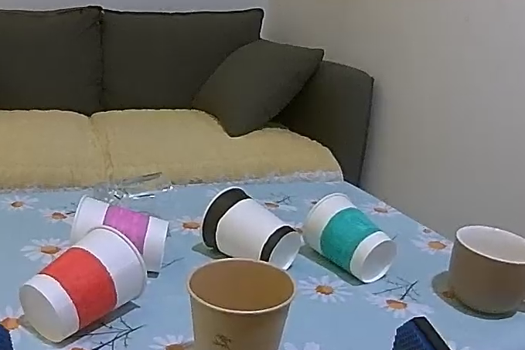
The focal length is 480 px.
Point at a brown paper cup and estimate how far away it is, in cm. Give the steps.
Location: (239, 343)
Edges: (193, 332), (283, 332)
Apparent size = 283 − 193 = 90 px
Physical size ≈ 5.7 cm
Depth = focal length × physical size ÷ apparent size = 480 × 5.7 ÷ 90 = 30.4 cm
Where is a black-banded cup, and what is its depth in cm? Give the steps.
Location: (250, 225)
Edges: (208, 206), (289, 265)
Apparent size = √((289 − 208)² + (265 − 206)²) = 100 px
Physical size ≈ 10.9 cm
Depth = focal length × physical size ÷ apparent size = 480 × 10.9 ÷ 100 = 52.3 cm
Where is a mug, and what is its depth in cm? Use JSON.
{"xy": [492, 268], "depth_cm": 40.5}
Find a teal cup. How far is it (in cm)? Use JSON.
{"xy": [347, 245], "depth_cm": 49.2}
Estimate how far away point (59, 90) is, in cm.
143.0
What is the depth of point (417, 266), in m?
0.538
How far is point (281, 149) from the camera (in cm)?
118.2
